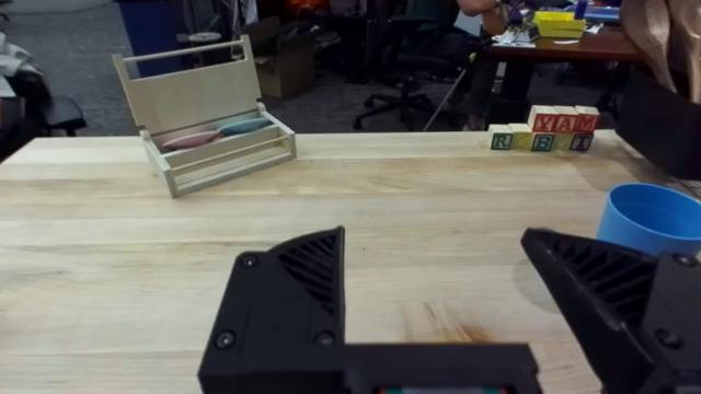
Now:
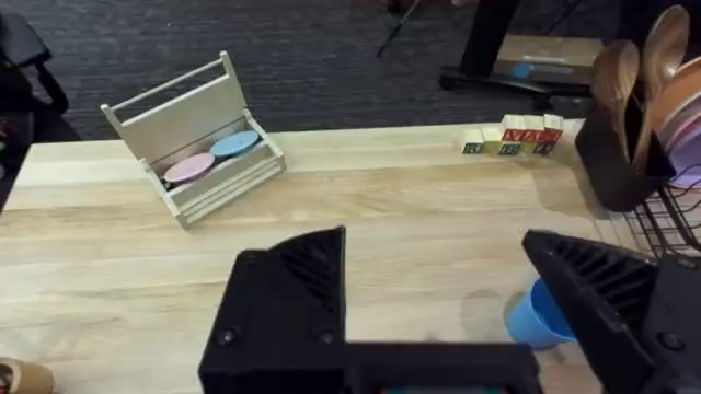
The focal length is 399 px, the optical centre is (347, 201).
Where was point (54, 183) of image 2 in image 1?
[44, 163]
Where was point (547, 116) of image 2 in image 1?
[578, 107]
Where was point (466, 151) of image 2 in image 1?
[494, 146]
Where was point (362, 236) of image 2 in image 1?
[379, 208]
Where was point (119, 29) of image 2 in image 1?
hidden
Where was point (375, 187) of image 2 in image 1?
[394, 171]
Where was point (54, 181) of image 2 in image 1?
[45, 161]
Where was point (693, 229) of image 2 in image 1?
out of view
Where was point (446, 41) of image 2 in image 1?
hidden
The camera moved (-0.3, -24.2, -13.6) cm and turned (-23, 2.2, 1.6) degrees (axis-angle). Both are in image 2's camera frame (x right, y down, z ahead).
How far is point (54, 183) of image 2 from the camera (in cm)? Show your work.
In image 1: (44, 163)
Lens distortion: small
Without the rotation = (44, 163) rotated by (23, -2.2, -1.6) degrees = (-26, -9)
Shift in y = -9 - 183 = -192 px
Pixels from centre = -9 - 201 = -210 px
Depth = (focal length × move down - pixels from centre × move ahead) / shift = (399 × (-24.2) - (-210) × (-13.6)) / (-192) = (-9655.8 - 2856) / (-192) = -12511.8 / (-192) = 65.2 cm
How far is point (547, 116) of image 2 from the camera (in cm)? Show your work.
In image 1: (578, 107)
Lens distortion: small
Without the rotation = (578, 107) rotated by (23, -2.2, -1.6) degrees = (597, -95)
Shift in y = -95 - 116 = -211 px
Pixels from centre = -95 - 201 = -296 px
Depth = (focal length × move down - pixels from centre × move ahead) / shift = (399 × (-24.2) - (-296) × (-13.6)) / (-211) = (-9655.8 - 4025.6) / (-211) = -13681.4 / (-211) = 64.8 cm
